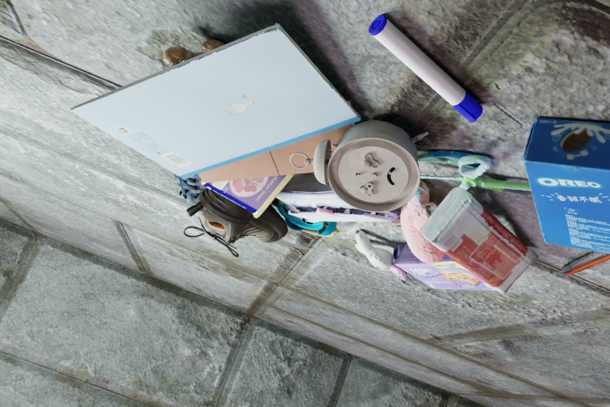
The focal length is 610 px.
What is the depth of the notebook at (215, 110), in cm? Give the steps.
Opposite edges: (72, 110), (359, 121)
Physical size: about 31.0 cm
Size in pixels = sqrt((359 - 72)^2 + (121 - 110)^2) = 287 px
Depth = focal length * physical size / size in pixels = 610 * 31.0 / 287 = 65.9 cm
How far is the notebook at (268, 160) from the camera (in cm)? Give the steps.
Opposite edges: (200, 179), (349, 127)
Physical size: about 19.1 cm
Size in pixels = sqrt((349 - 200)^2 + (179 - 127)^2) = 158 px
Depth = focal length * physical size / size in pixels = 610 * 19.1 / 158 = 73.7 cm
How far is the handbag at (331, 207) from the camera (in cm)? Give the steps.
Opposite edges: (293, 176), (397, 220)
Physical size: about 16.3 cm
Size in pixels = sqrt((397 - 293)^2 + (220 - 176)^2) = 113 px
Depth = focal length * physical size / size in pixels = 610 * 16.3 / 113 = 88.0 cm
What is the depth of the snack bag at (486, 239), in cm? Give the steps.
Opposite edges: (437, 206), (519, 276)
Physical size: about 14.2 cm
Size in pixels = sqrt((519 - 437)^2 + (276 - 206)^2) = 108 px
Depth = focal length * physical size / size in pixels = 610 * 14.2 / 108 = 80.2 cm
